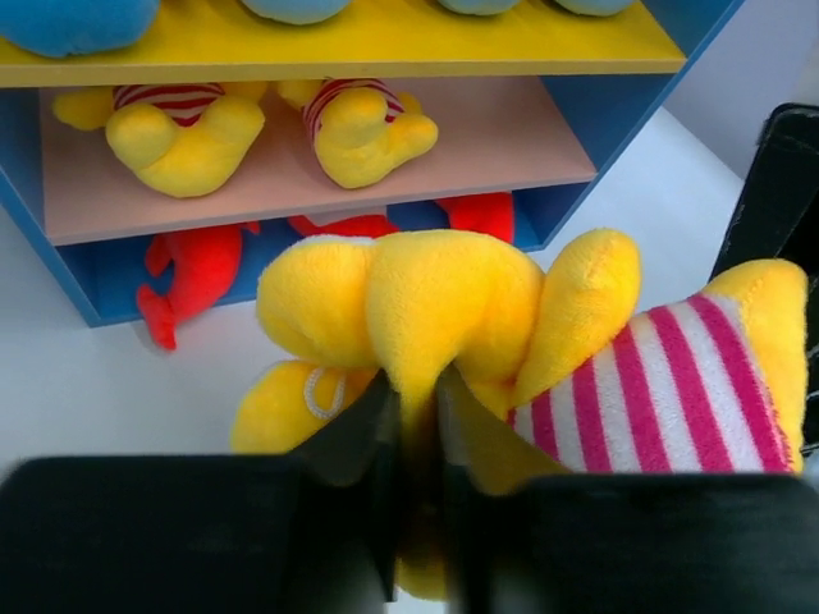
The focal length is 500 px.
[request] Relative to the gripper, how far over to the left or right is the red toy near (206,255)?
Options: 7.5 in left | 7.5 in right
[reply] 7.5 in left
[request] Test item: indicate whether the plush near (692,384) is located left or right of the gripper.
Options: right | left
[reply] right
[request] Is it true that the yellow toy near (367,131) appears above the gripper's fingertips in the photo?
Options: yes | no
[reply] yes
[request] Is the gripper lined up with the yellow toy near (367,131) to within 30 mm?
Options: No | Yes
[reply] No
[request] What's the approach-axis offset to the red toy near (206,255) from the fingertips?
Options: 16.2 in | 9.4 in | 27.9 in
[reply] 9.4 in
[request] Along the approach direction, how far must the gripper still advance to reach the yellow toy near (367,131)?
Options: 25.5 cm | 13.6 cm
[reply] 25.5 cm
